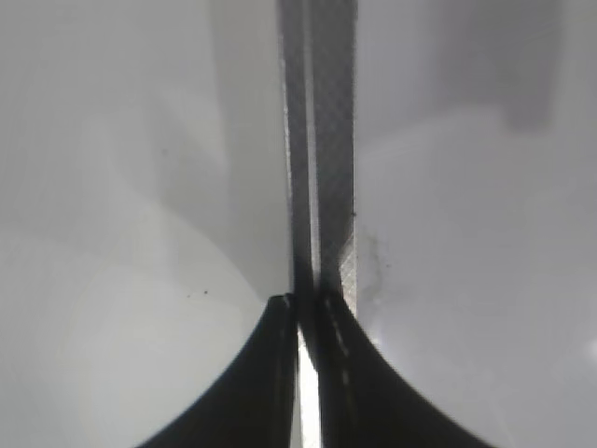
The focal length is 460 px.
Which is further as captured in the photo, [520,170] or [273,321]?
[520,170]

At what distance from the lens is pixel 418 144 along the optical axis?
0.502ft

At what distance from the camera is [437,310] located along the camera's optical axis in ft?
0.56

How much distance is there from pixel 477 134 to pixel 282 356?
104 millimetres

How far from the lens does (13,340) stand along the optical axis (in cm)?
17.8

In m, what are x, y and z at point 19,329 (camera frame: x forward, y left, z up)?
(0.176, 0.106, -0.046)

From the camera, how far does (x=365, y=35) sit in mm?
141

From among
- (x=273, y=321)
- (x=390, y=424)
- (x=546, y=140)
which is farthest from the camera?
(x=546, y=140)

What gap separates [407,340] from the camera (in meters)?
0.17

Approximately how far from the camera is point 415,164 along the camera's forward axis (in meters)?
0.15

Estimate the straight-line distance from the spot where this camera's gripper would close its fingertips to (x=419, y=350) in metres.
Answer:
0.07

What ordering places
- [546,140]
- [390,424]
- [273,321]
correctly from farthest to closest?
[546,140]
[273,321]
[390,424]

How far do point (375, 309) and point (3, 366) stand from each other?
0.485 ft

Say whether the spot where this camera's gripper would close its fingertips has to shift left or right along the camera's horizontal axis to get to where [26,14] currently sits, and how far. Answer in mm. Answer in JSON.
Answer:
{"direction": "left", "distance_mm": 84}

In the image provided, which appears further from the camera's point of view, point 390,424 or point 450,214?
point 450,214

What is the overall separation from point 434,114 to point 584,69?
49 mm

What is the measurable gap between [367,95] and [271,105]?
0.03 metres

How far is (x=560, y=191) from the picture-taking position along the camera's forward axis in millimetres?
160

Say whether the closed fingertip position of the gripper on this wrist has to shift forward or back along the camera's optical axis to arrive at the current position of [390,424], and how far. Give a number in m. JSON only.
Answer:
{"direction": "back", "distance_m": 0.053}

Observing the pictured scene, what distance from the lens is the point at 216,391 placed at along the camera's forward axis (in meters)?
0.07

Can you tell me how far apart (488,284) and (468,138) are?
5.6 cm

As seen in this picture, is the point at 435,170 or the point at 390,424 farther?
the point at 435,170

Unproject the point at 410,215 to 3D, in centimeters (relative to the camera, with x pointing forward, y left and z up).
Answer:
(15.9, -3.9, -0.2)

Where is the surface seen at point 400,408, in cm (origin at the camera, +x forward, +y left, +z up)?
(7.1, -1.6, -3.1)

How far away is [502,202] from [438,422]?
0.365ft

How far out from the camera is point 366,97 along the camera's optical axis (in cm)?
14.6

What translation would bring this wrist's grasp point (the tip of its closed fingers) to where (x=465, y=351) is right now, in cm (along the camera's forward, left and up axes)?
(5.6, -6.1, -1.9)
